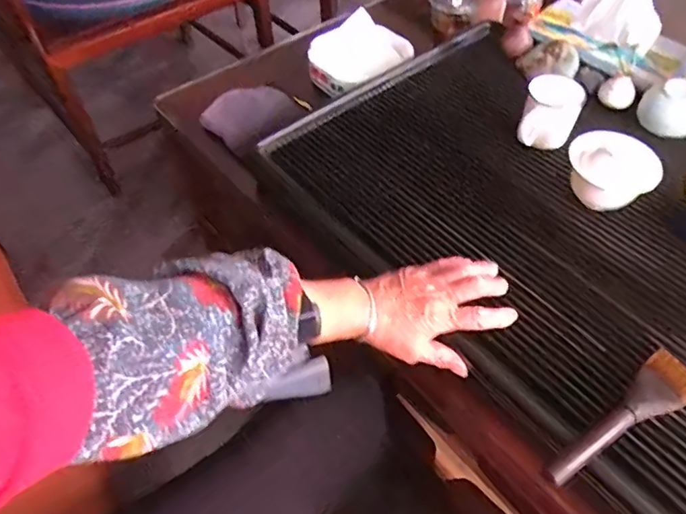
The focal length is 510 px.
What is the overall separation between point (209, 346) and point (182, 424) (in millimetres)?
57

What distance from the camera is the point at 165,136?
30.44 inches

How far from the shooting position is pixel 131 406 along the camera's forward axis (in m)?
0.29

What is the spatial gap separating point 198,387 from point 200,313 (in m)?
0.05

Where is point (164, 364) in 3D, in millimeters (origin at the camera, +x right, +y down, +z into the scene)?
(-102, 61, 287)

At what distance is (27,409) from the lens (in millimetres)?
231

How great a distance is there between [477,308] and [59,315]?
1.159 ft

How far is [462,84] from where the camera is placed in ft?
2.64

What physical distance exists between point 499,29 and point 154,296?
2.349 feet

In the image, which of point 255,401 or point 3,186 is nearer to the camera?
point 255,401

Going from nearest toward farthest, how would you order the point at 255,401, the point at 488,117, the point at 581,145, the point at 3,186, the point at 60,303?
1. the point at 60,303
2. the point at 255,401
3. the point at 581,145
4. the point at 3,186
5. the point at 488,117

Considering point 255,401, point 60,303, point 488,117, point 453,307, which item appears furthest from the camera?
point 488,117

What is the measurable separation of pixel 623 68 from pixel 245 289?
607 mm

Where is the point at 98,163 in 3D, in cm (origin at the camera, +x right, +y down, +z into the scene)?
(-37.8, -14.4, 77.5)

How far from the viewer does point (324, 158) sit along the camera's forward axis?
2.486 feet

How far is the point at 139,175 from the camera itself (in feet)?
2.77

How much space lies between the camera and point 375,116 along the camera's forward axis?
0.76 meters

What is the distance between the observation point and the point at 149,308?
1.002 feet

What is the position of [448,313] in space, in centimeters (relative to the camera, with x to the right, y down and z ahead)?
(10.0, 5.3, 48.1)

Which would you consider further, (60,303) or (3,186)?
(3,186)

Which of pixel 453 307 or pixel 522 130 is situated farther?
pixel 522 130

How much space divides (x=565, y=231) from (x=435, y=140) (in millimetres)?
253

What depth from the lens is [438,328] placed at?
18.90 inches
